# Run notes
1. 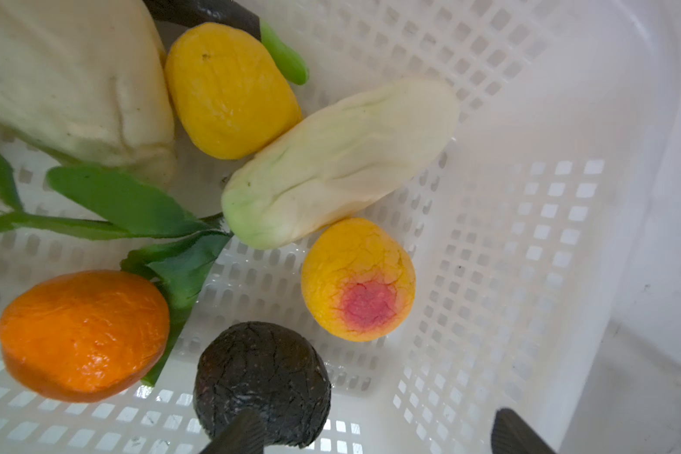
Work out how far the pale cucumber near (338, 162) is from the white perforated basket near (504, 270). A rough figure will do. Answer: About 104 mm.
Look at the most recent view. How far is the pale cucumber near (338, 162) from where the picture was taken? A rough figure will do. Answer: About 141 mm.
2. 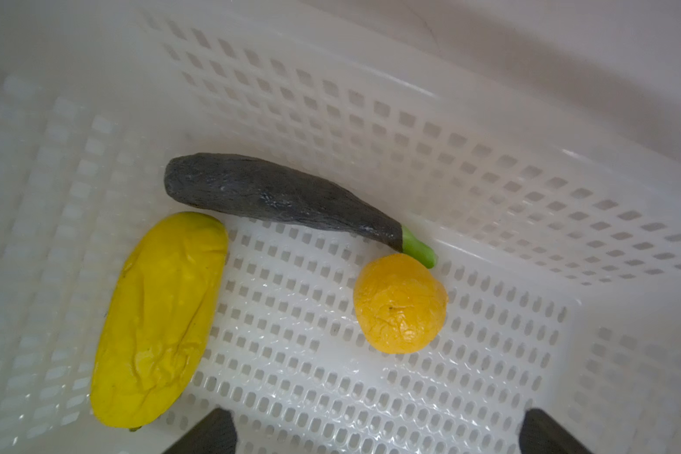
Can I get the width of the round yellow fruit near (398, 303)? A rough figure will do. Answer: My estimate is 52 mm.
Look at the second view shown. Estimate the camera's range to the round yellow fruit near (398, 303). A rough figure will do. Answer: Close to 151 mm.
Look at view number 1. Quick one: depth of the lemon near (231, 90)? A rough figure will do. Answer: 123 mm or so.
